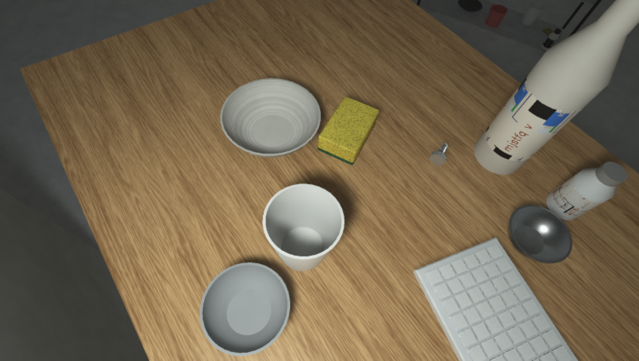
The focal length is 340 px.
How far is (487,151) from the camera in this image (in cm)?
52.9

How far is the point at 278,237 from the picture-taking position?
1.457 ft

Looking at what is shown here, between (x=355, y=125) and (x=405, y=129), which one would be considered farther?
(x=405, y=129)

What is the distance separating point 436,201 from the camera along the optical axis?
514mm

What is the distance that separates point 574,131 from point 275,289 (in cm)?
57.1

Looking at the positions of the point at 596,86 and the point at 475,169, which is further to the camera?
the point at 475,169

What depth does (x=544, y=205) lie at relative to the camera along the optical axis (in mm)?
521

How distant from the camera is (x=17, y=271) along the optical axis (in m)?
0.639

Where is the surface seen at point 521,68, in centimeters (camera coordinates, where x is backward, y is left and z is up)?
(-182.1, -107.1, 59.2)

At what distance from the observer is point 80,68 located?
60.6 cm

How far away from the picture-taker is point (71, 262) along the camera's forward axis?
0.884m

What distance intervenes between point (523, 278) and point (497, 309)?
6.1 cm

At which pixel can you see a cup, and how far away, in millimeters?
(303, 225), 474 millimeters

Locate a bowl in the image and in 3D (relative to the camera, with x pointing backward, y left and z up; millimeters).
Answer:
(244, 309), at (-420, 92, -158)

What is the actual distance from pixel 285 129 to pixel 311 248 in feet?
0.671

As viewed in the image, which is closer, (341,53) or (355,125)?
(355,125)

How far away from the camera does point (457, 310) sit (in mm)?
424

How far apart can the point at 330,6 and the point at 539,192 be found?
543 millimetres

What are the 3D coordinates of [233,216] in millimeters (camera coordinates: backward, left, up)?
(-484, 121, -50)
